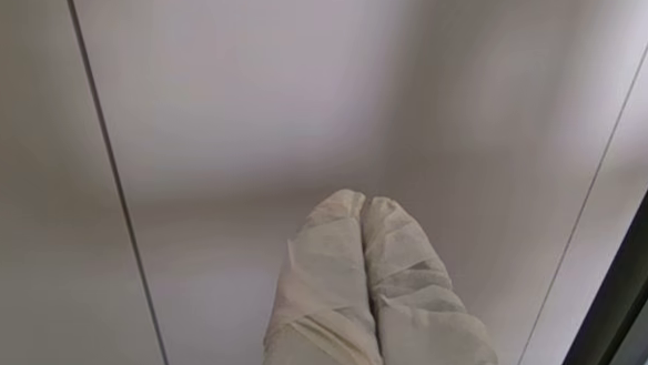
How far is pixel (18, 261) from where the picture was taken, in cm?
approx. 67.5 cm

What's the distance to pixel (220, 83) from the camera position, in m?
approx. 0.588 m

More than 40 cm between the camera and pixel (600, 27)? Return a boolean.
true

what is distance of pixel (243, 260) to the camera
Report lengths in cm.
approx. 74.3 cm

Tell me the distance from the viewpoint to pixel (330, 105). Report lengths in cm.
approx. 62.6 cm

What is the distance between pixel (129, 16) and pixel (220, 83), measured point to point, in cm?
approx. 9.1 cm

